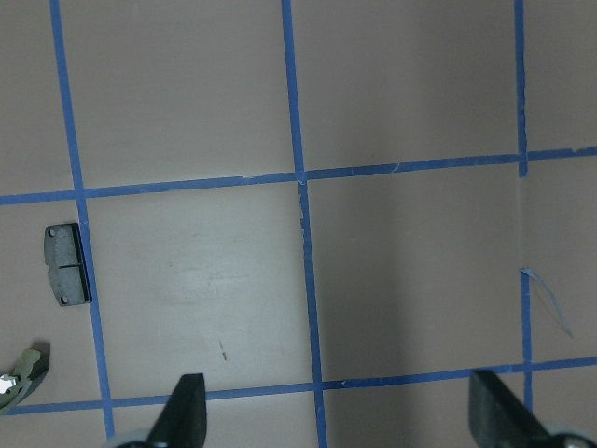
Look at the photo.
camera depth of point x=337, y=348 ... 48.8 cm
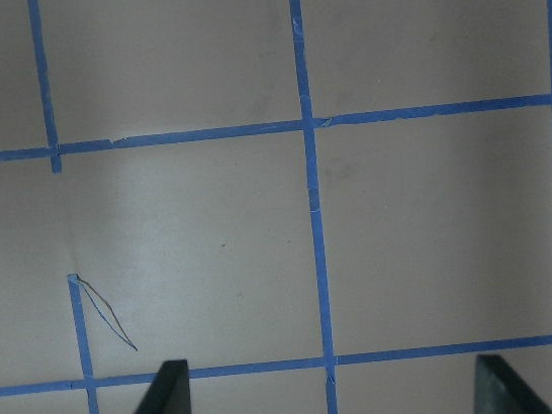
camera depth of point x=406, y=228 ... 45.7 cm
